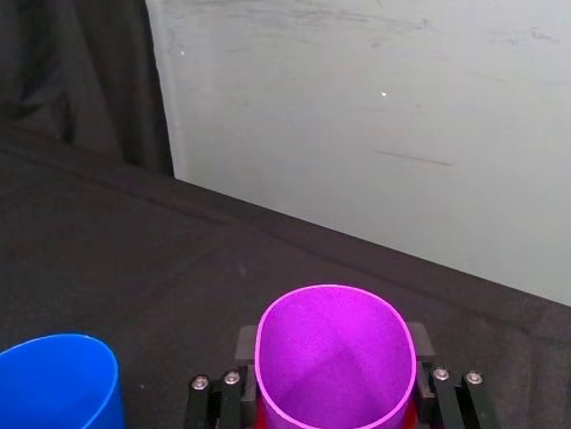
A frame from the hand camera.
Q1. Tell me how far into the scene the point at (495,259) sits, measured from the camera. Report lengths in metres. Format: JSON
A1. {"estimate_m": 0.655}

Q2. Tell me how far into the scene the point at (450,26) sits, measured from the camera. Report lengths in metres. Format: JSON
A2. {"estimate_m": 0.552}

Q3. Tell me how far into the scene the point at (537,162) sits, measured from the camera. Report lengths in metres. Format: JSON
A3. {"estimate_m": 0.562}

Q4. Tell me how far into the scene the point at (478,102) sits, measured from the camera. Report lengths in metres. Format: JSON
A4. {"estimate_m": 0.573}

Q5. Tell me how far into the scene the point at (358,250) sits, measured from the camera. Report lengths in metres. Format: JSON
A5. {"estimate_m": 0.393}

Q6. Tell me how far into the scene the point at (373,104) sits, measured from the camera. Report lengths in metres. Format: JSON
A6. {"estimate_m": 0.660}

